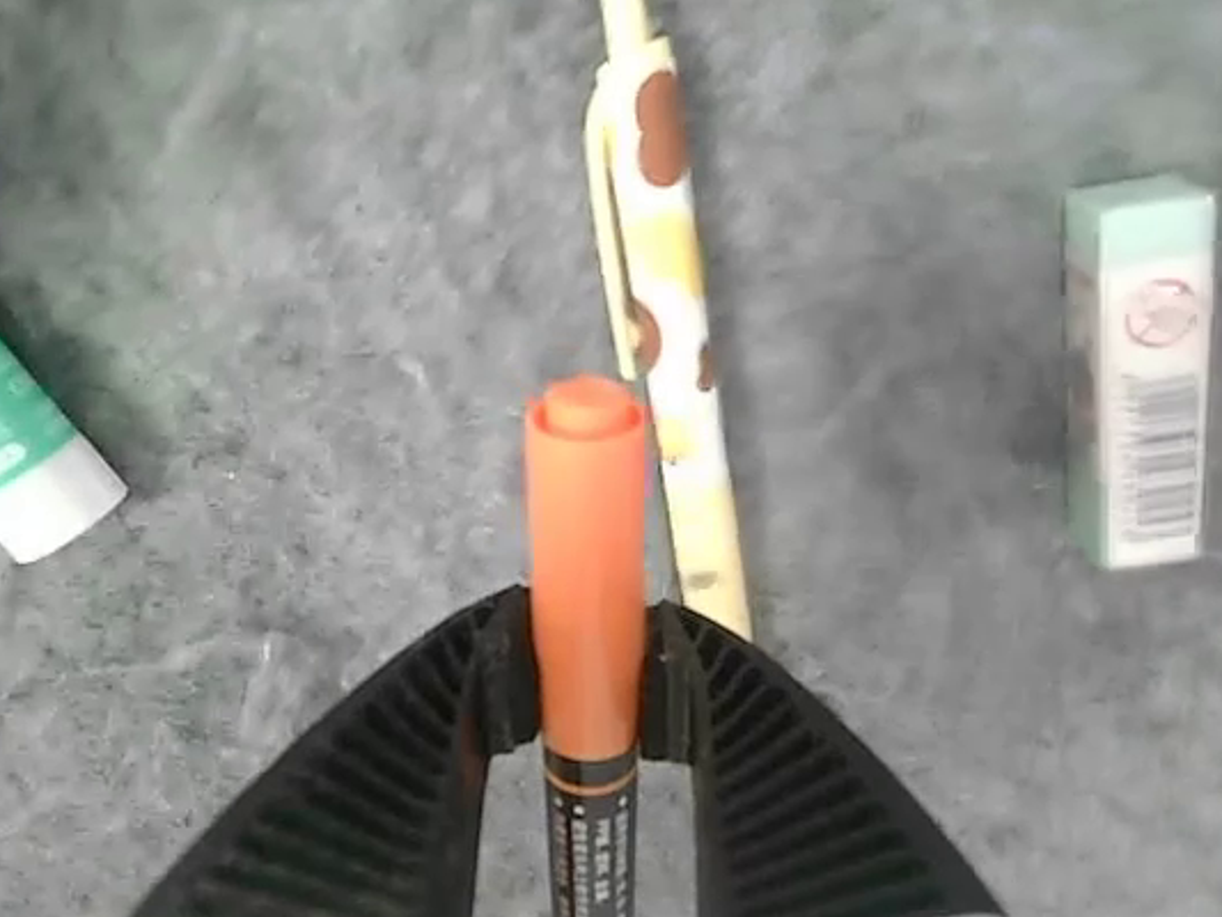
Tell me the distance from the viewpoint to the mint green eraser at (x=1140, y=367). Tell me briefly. Maybe 0.156 m.
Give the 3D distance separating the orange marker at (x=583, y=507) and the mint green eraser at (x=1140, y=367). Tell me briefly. About 0.094 m apart.
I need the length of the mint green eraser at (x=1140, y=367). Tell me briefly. close to 0.062 m
